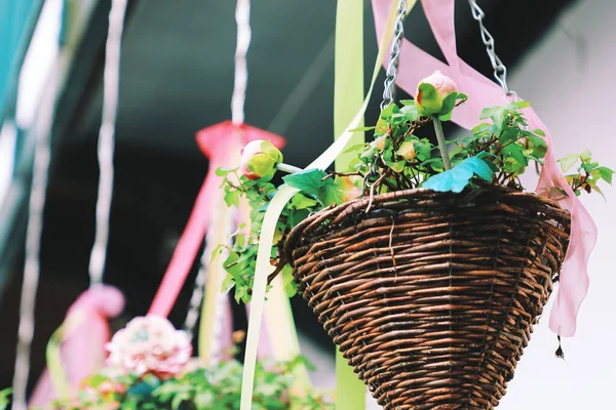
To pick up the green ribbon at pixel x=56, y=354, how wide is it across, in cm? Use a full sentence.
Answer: For the green ribbon at pixel x=56, y=354, the width is 2.5 centimeters.
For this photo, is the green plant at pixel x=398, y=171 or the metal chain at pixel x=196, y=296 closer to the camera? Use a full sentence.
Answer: In the depth comparison of the green plant at pixel x=398, y=171 and the metal chain at pixel x=196, y=296, the closer one is the green plant.
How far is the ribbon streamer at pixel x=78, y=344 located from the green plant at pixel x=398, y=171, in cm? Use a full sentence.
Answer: The distance separating the ribbon streamer at pixel x=78, y=344 and the green plant at pixel x=398, y=171 is roughly 88.6 centimeters.
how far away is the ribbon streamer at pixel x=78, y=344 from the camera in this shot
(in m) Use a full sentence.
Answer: Measured from the camera, the ribbon streamer at pixel x=78, y=344 is 1.646 meters away.
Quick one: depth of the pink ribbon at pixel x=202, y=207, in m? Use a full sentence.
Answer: The camera sees the pink ribbon at pixel x=202, y=207 at a depth of 1.678 meters.
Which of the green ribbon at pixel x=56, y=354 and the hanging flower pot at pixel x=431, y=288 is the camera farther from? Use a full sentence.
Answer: Checking the green ribbon at pixel x=56, y=354 against the hanging flower pot at pixel x=431, y=288, the farther from the camera turns out to be the green ribbon.
